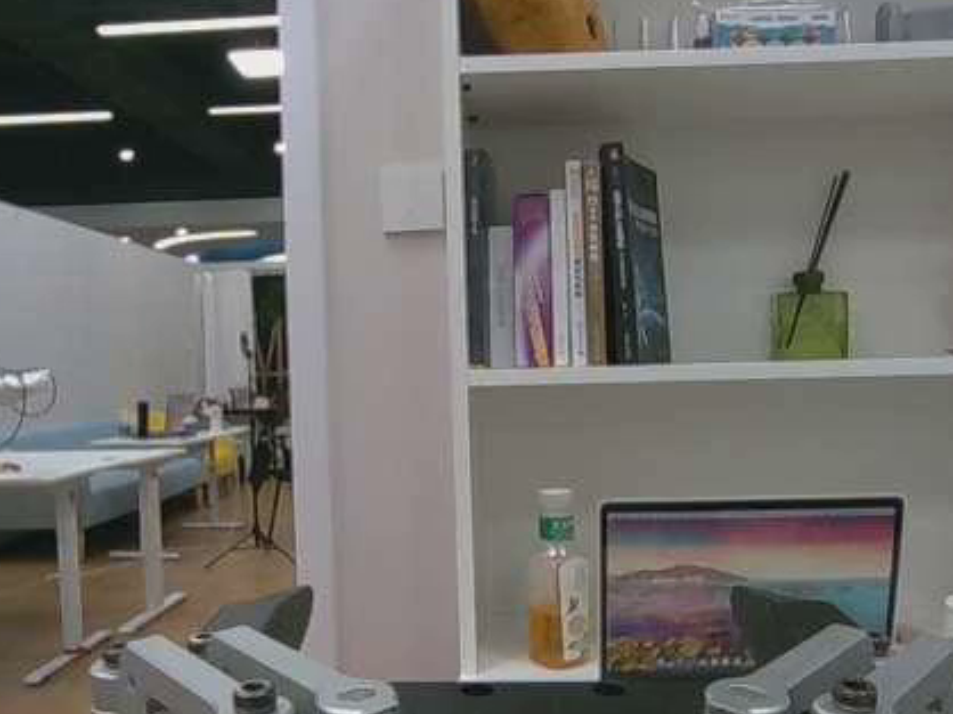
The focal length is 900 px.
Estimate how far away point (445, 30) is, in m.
0.980
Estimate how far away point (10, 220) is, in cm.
476.2
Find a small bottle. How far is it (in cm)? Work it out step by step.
Position in the image: (557, 569)
Endpoints: (530, 578), (587, 578)
Apparent size = 587 - 530 = 57 px
Real size ≈ 6.4 cm
Distance from the camera = focal length · real size / apparent size = 900 · 6.4 / 57 = 101.1 cm
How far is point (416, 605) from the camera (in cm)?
125.7
